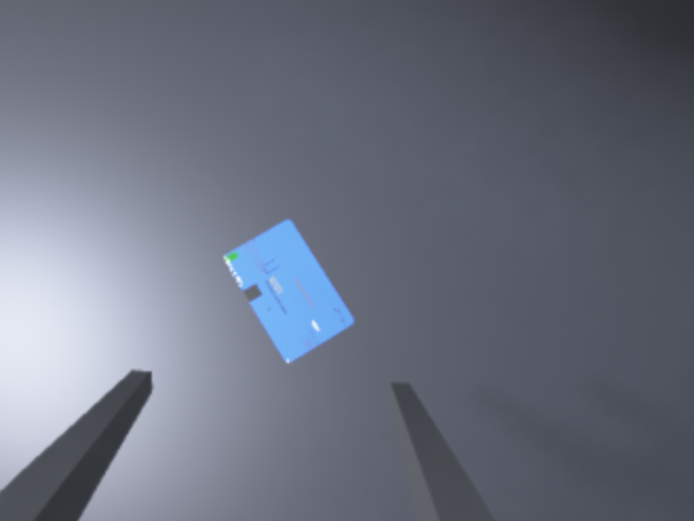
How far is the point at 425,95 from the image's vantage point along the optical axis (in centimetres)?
37.7

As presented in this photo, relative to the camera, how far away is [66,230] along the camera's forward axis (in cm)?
32.1

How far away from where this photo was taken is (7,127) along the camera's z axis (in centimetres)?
33.1

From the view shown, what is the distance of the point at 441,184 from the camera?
36.2 centimetres

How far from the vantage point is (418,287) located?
343 mm

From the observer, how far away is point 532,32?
40.8 cm

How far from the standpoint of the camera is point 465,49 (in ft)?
1.29
